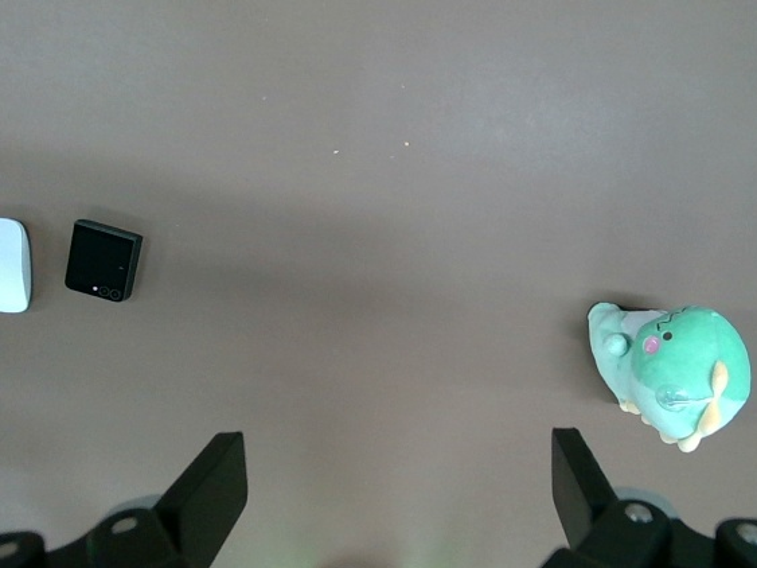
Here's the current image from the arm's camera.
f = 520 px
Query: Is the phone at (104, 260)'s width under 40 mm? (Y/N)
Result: N
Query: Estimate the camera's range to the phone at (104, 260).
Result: 59.9 cm
